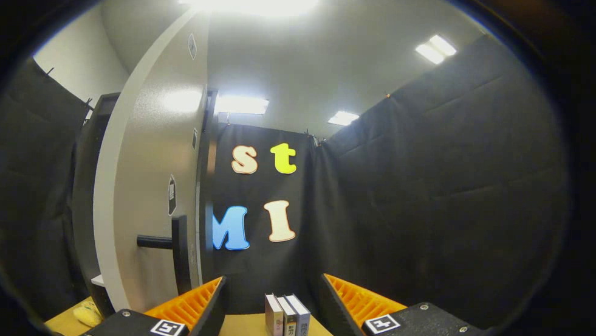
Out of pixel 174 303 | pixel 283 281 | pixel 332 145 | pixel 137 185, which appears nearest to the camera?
pixel 174 303

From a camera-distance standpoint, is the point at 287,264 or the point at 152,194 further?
the point at 287,264

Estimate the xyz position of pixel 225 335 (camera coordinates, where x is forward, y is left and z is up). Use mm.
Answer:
(409, 238, -679)

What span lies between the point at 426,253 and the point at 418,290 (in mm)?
175

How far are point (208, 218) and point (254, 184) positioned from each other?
82.5 cm

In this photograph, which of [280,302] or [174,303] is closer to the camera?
[174,303]

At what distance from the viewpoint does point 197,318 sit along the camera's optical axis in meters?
0.066

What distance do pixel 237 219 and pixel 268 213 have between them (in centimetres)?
19.6

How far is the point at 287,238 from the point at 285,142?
2.636 ft

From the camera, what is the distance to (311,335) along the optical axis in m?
0.458

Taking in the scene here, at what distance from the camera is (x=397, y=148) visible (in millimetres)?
784

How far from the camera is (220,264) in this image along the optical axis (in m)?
0.893

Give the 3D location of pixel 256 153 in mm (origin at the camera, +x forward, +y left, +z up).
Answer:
(1334, 289, 116)

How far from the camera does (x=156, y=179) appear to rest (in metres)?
0.142

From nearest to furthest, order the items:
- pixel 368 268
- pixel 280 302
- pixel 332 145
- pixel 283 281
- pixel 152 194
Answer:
pixel 152 194, pixel 280 302, pixel 368 268, pixel 283 281, pixel 332 145

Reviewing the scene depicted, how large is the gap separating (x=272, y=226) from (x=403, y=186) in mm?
773

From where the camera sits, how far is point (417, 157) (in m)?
0.679

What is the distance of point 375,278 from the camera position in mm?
701

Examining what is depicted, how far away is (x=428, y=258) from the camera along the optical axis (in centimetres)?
52.1

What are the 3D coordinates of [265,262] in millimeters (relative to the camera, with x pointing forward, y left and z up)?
(982, 172, -612)

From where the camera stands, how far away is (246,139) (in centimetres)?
136.3

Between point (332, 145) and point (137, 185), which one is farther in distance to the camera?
point (332, 145)

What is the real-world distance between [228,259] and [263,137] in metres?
0.984
